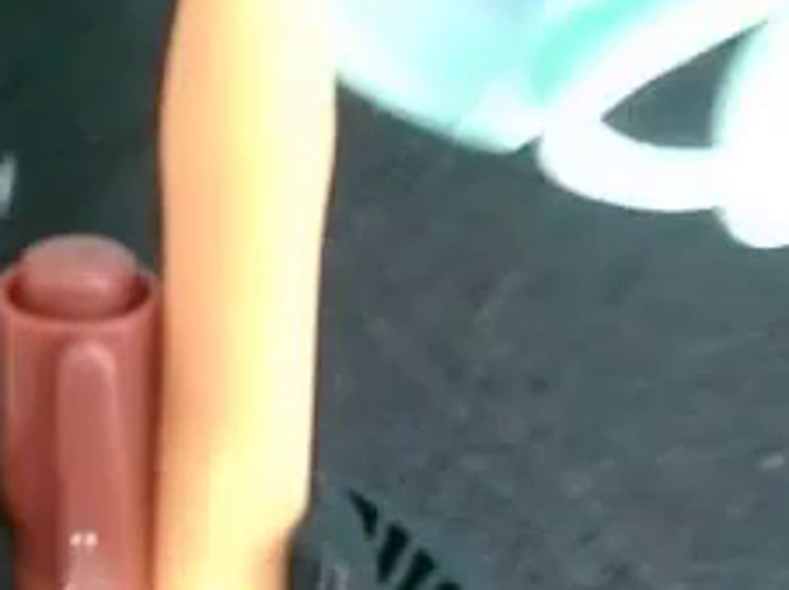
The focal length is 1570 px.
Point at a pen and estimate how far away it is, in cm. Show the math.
Pixel: (246, 148)
Opposite edges: (159, 496), (305, 499)
Size in pixels = √((305 − 159)² + (499 − 496)²) = 146 px
Actual size ≈ 1.2 cm
Distance from the camera = focal length × actual size ÷ size in pixels = 1570 × 1.2 ÷ 146 = 12.9 cm
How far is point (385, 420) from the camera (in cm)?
26.3
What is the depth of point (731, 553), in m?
0.274
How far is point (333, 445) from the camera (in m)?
0.261
